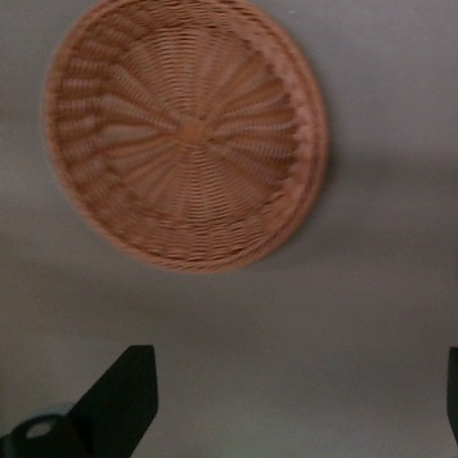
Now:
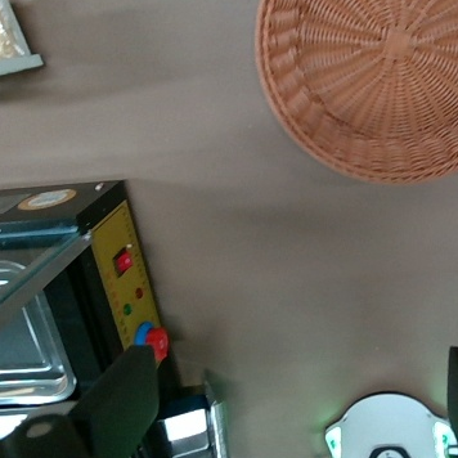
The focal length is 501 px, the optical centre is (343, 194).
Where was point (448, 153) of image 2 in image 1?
[228, 249]
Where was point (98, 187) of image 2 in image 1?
out of view
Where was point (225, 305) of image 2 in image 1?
[7, 356]
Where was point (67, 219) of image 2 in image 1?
out of view
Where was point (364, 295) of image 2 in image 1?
hidden
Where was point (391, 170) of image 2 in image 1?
[169, 255]
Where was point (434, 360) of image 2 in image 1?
out of view
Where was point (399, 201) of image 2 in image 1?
[191, 285]
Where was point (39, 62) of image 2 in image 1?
out of view
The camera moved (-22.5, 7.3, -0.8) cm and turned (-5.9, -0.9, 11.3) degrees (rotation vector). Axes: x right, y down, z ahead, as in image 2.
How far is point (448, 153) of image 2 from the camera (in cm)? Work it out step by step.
Match in image 1: (228, 249)
Lens distortion: small
With the camera's turn undone = (228, 249) rotated by (5.9, 0.9, -11.3) degrees = (245, 218)
Disparity in x = 245 - 448 = -203 px
Pixels from centre = 245 - 343 = -98 px
Depth = (focal length * move right - pixels from centre * move ahead) / disparity = (501 * (-22.5) - (-98) * (-0.8)) / (-203) = (-11272.5 - 78.4) / (-203) = -11350.9 / (-203) = 55.9 cm
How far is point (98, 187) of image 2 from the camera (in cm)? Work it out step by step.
Match in image 1: out of view, so can't triangulate
Depth ≈ 60.1 cm
